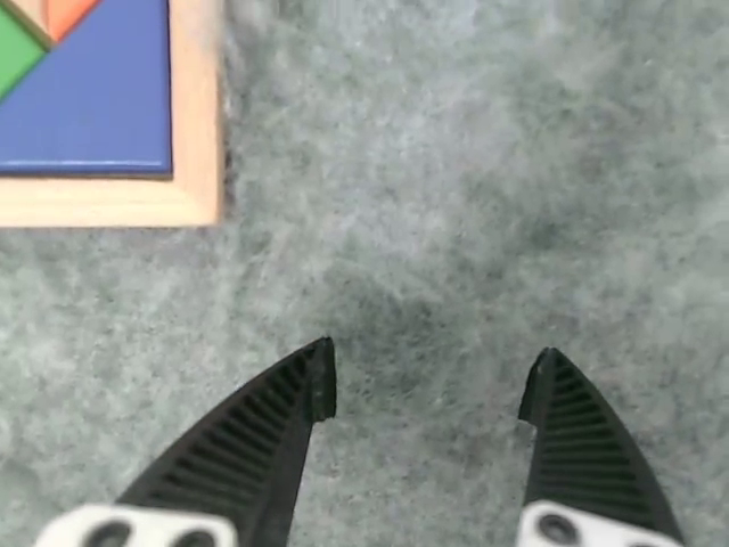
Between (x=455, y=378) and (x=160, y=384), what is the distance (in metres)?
0.073

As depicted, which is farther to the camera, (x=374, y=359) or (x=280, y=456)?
(x=374, y=359)

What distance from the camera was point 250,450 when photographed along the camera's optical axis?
9.1 cm

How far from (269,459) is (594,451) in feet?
0.187

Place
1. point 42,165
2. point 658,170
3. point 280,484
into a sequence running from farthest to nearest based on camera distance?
point 658,170 > point 42,165 > point 280,484

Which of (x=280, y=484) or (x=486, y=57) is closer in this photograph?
(x=280, y=484)

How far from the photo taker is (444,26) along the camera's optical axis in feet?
0.411

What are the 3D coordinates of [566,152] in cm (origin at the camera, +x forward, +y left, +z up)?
(12.9, -4.8, 3.1)

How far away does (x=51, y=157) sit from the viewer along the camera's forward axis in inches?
4.39

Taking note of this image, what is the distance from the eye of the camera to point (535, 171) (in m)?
0.129

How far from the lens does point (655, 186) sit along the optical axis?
0.432 ft

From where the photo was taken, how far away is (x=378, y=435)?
131mm

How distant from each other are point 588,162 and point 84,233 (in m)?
0.124

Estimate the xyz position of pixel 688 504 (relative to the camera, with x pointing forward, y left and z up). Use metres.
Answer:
(0.138, -0.084, -0.062)

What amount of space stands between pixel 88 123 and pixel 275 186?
0.137 feet

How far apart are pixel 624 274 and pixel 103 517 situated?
123 millimetres

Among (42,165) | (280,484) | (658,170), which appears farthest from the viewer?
(658,170)

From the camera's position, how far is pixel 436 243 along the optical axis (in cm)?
12.9

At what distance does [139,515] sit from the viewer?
0.238 ft

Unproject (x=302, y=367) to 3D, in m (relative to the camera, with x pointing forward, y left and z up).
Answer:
(0.113, 0.016, -0.021)

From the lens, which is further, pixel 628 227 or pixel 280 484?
pixel 628 227

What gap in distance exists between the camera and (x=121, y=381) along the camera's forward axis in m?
0.125

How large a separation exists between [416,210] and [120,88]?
0.236ft
